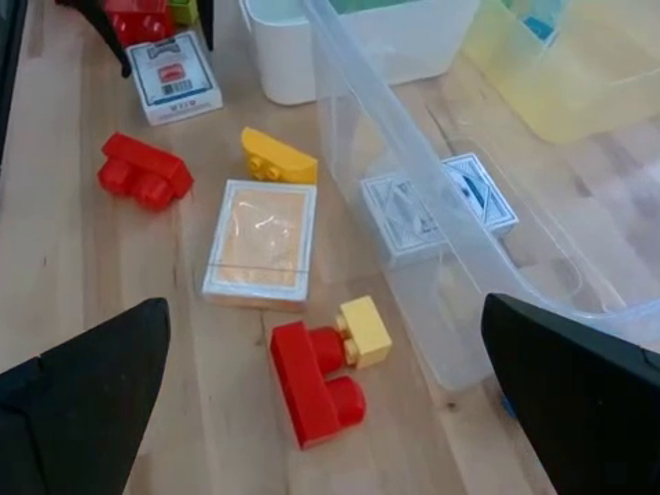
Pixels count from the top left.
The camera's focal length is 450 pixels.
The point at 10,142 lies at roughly 359 mm from the camera.
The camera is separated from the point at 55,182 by 340 mm.
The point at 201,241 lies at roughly 317 mm from the camera.
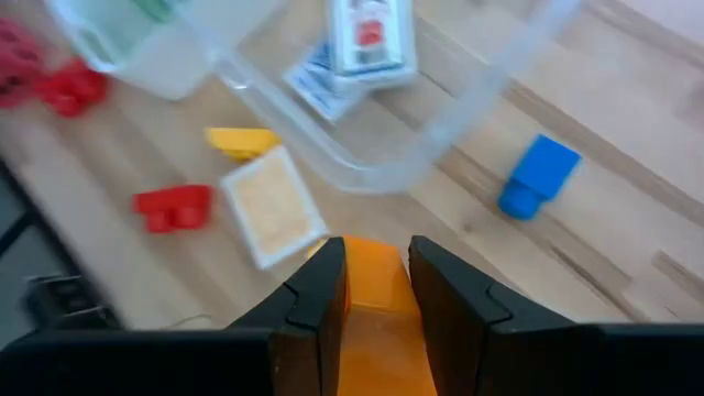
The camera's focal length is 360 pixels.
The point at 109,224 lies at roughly 367 mm from the camera.
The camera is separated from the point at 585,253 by 268 mm.
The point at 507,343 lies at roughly 54 mm from the camera.
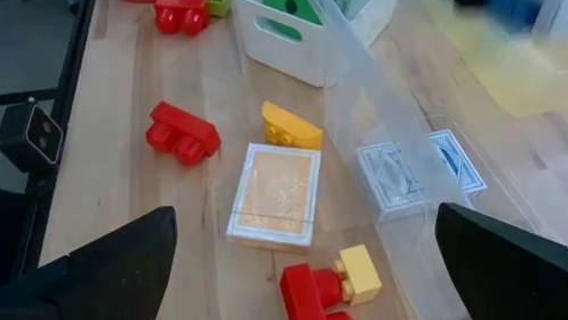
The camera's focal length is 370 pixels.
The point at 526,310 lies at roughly 75 mm from the camera.
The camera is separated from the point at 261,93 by 403 mm.
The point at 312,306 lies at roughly 245 mm from the camera.
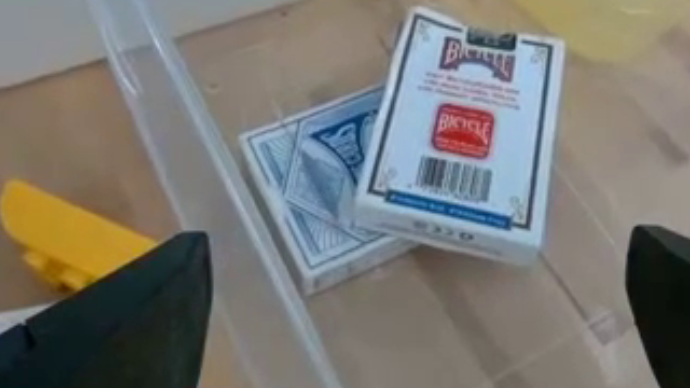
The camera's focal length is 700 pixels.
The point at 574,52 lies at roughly 325 mm from the camera.
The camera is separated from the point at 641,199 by 289 mm.
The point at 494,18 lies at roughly 335 mm from the camera.
